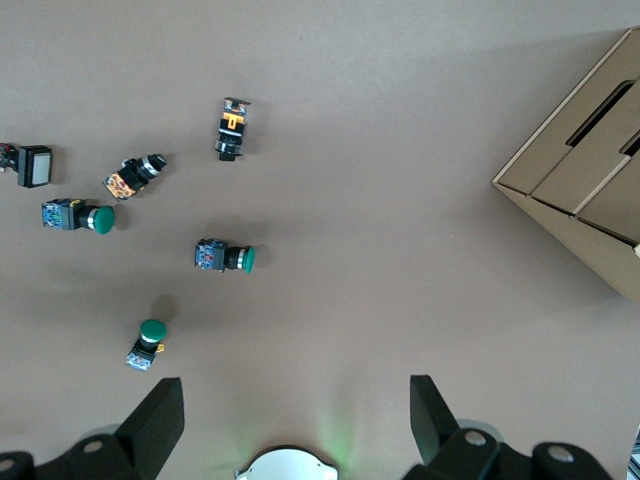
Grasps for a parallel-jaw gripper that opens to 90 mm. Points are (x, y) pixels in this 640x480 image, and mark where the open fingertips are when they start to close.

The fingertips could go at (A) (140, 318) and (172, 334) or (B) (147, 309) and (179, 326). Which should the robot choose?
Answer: A

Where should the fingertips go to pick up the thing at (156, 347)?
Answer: [[136, 316], [158, 363]]

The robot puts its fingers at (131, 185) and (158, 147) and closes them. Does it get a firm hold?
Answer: No

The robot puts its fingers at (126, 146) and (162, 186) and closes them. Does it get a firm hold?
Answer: Yes

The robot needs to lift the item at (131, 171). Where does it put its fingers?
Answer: [[121, 154], [154, 189]]

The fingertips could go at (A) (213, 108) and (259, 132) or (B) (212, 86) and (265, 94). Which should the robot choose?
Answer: A

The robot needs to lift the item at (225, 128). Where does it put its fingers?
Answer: [[214, 124], [253, 136]]

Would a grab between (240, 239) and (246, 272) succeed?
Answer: Yes

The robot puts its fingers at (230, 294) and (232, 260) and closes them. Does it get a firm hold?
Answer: No

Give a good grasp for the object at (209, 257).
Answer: [[206, 225], [234, 276]]

